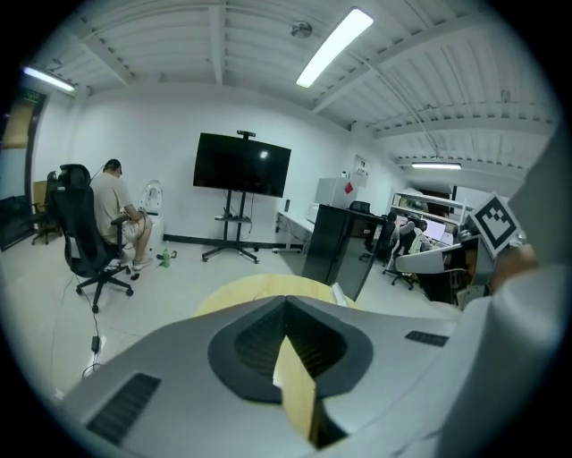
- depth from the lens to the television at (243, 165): 271 cm.
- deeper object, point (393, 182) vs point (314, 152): Point (393, 182).
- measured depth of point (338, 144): 402 cm.
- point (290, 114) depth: 335 cm.
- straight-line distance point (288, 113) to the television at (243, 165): 234 cm.
